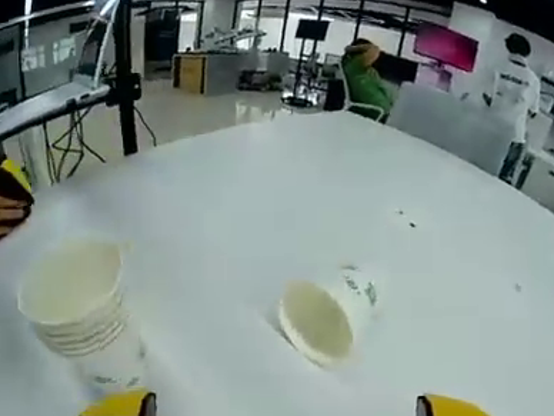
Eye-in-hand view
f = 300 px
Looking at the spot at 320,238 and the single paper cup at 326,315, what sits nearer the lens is the single paper cup at 326,315.
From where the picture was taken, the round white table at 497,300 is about 12.0 in away.
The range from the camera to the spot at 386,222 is 17.0 in.
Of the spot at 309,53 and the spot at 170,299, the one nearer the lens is the spot at 170,299.
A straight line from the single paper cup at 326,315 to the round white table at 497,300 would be 10.9 in long.
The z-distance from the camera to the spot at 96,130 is 114.0 in.
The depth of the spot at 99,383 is 6.2 in.
